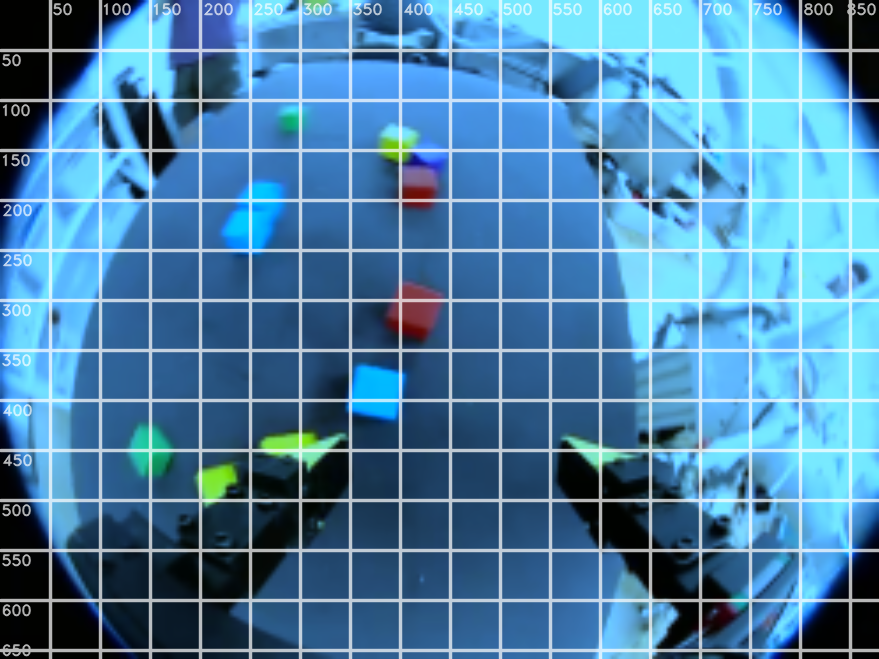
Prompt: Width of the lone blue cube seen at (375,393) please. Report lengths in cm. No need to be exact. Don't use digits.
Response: three centimetres

